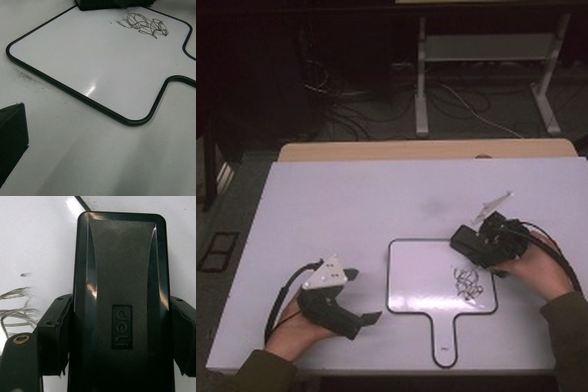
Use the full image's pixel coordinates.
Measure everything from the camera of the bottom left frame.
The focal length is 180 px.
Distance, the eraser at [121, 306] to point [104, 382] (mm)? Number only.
31
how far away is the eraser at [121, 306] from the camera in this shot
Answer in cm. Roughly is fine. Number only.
8
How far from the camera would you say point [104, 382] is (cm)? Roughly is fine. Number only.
7
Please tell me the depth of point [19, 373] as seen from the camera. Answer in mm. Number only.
48
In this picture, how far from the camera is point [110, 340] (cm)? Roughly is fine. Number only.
7
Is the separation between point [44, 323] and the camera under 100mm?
yep
